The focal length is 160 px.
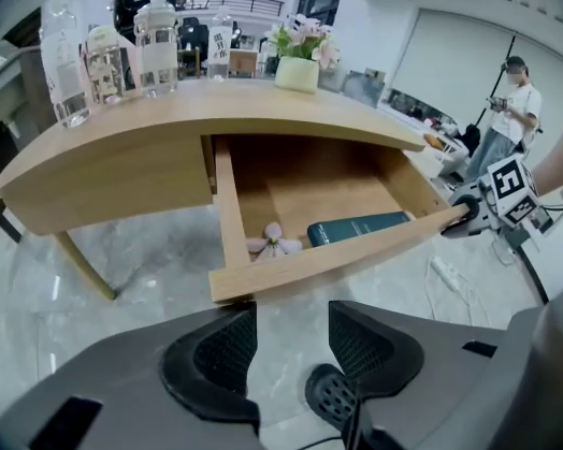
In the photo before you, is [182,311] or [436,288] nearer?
[182,311]

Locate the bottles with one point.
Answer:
[103, 57]

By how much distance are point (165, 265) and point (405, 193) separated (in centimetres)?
67.8

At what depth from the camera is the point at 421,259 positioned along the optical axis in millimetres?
624

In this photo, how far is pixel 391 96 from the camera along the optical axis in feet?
7.30

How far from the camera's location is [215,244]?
53.8cm

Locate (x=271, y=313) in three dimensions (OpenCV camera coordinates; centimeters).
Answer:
(-3.1, 25.1, 43.1)

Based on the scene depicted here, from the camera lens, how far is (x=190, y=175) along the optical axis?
0.551ft

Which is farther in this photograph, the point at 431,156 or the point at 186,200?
the point at 431,156

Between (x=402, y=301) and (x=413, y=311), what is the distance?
0.06 m

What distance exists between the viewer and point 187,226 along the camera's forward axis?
56.4 centimetres

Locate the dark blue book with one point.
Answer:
(359,229)

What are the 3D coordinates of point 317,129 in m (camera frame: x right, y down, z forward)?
(0.037, -0.101, 0.155)

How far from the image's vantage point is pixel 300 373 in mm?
335

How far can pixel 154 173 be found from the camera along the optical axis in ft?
0.48

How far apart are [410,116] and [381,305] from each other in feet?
11.10

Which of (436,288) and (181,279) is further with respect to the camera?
(436,288)

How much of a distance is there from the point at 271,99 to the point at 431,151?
197.9cm

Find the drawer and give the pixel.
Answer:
(317, 262)

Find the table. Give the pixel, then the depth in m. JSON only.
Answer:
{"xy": [157, 132], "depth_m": 0.112}

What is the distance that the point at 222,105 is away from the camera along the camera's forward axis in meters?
0.15
